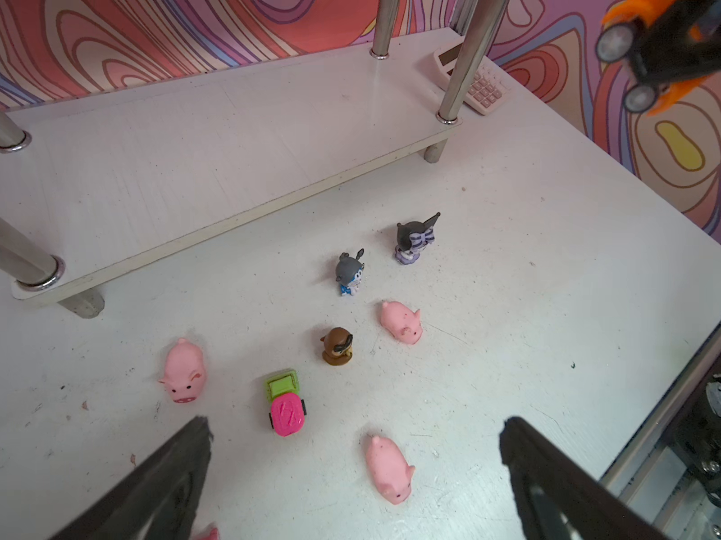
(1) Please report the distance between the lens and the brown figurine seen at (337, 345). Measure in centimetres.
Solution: 26.6 centimetres
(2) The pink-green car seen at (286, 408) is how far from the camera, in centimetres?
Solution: 24.7 centimetres
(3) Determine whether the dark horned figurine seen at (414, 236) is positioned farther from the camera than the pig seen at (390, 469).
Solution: yes
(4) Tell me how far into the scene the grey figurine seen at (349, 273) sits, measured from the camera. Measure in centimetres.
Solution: 30.8 centimetres
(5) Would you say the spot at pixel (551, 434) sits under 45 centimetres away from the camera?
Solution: yes
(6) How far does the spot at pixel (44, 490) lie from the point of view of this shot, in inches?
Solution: 8.8 inches
